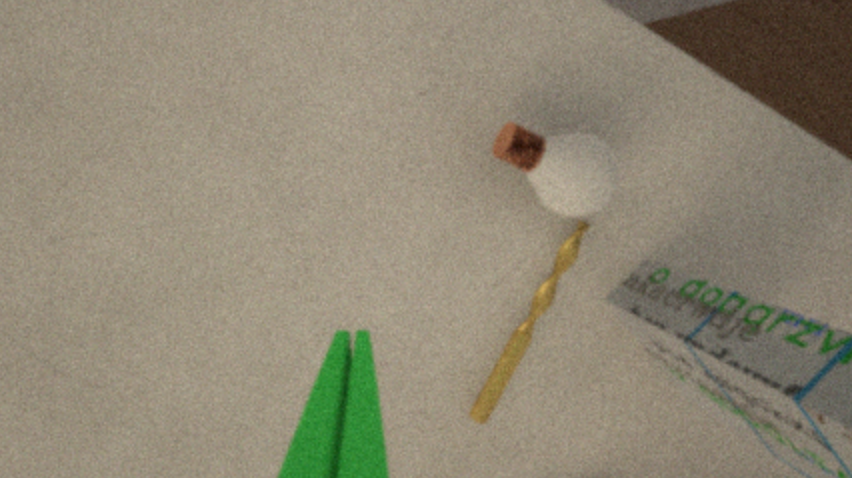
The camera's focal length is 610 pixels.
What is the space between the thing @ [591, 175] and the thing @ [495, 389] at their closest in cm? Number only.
0.7
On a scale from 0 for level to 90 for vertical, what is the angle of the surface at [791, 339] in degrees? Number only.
90
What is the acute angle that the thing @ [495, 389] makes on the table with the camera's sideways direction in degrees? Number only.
61
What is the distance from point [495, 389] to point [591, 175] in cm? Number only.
7.8
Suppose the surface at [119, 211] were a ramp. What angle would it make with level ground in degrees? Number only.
0
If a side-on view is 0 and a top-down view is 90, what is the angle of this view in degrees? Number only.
72
